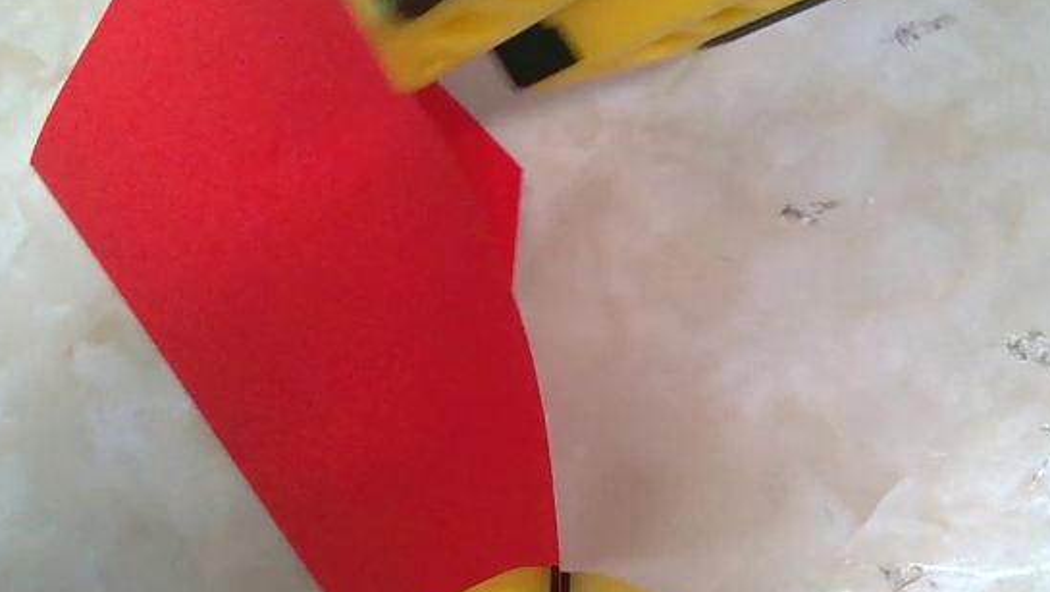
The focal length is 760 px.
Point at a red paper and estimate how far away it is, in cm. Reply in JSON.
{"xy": [280, 209], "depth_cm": 18.6}
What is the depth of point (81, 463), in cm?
18.1
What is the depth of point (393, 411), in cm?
17.3
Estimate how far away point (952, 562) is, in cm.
15.4
